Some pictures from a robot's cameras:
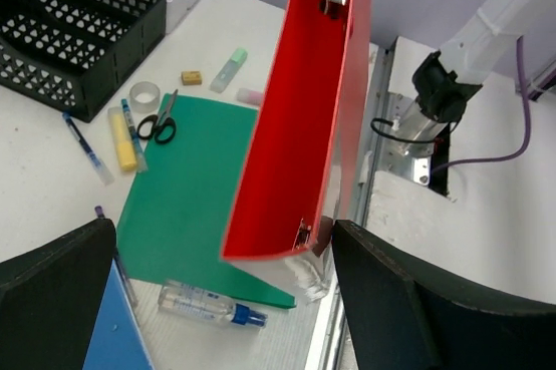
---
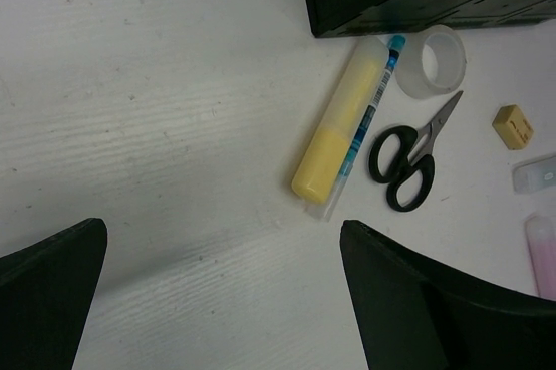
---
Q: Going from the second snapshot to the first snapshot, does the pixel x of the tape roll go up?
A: No.
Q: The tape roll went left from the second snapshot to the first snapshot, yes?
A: Yes.
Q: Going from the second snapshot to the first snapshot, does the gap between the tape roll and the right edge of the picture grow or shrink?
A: Grow.
